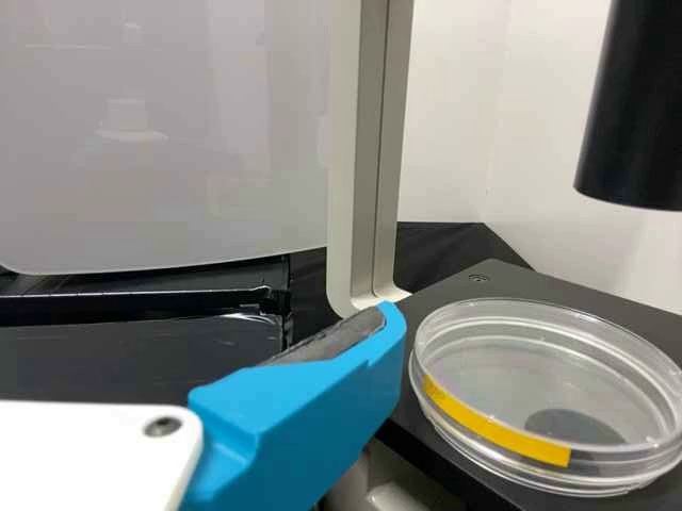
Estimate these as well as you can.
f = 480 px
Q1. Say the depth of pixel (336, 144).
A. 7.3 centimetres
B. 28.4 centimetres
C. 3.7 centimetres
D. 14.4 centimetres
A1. B

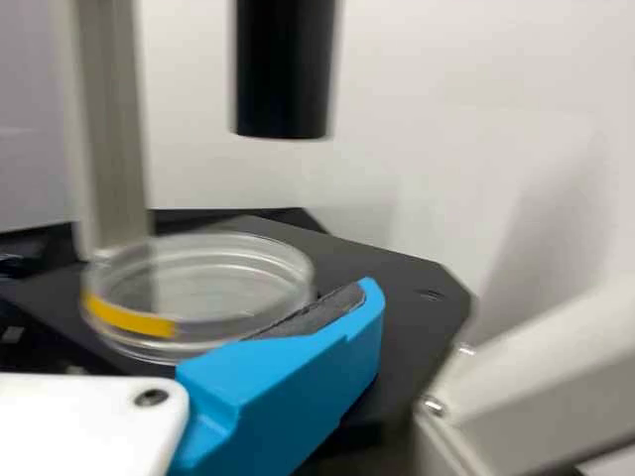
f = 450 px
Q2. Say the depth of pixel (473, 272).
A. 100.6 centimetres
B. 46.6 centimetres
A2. B

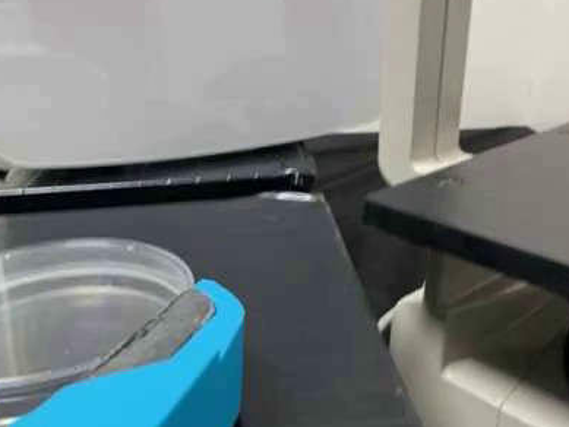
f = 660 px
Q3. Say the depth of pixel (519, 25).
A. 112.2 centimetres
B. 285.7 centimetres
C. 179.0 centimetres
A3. A

